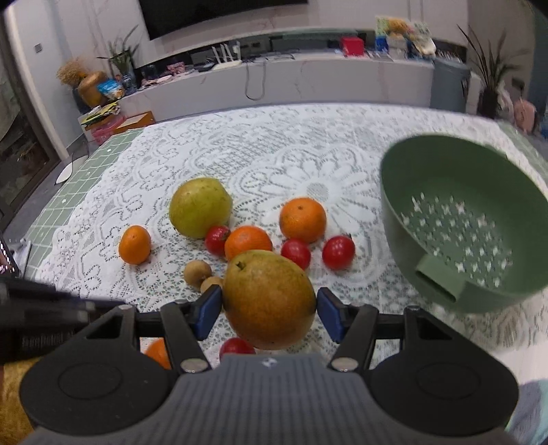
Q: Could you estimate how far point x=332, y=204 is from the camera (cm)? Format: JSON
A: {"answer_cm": 29.4}
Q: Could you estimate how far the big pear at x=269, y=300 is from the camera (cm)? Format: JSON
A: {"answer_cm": 11.9}
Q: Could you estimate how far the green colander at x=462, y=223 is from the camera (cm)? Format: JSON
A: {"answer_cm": 24.1}
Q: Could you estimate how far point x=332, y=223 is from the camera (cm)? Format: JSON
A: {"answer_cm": 27.5}
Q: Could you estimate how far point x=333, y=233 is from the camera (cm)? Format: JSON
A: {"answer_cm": 26.4}
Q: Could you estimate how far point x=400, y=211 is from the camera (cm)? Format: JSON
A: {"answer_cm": 24.7}
